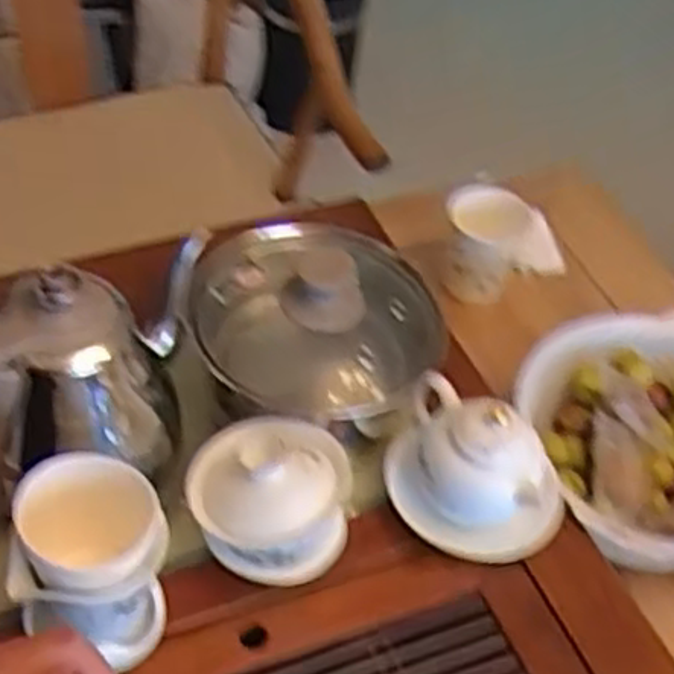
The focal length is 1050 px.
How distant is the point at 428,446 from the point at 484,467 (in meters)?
0.046

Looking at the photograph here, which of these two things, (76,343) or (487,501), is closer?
(76,343)

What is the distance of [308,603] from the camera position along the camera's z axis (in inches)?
25.10

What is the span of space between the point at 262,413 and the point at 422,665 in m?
0.183

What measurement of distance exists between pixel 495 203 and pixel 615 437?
249 millimetres

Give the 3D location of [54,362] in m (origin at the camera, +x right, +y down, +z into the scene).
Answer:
(-0.157, 0.015, 0.578)

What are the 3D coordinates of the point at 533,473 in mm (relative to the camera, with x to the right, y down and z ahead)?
(120, 85, 648)

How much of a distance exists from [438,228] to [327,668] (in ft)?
1.669

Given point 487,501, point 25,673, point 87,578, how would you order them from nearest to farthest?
point 25,673 < point 87,578 < point 487,501

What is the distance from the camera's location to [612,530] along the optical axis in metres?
0.712

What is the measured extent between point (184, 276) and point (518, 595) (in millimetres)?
290

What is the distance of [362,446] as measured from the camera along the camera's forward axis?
2.313ft

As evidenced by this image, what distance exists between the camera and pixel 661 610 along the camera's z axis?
77.3cm

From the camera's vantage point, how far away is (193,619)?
0.620 meters

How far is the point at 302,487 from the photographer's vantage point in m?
0.599

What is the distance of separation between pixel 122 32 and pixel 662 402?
162.5 centimetres

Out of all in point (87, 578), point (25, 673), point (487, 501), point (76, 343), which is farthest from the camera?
point (487, 501)

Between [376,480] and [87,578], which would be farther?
[376,480]

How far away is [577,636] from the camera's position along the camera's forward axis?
2.159 ft

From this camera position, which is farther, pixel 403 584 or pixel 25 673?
pixel 403 584

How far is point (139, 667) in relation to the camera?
587mm

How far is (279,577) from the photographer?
2.023 feet

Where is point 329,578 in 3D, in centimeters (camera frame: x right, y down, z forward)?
(-0.5, 15.3, 65.2)
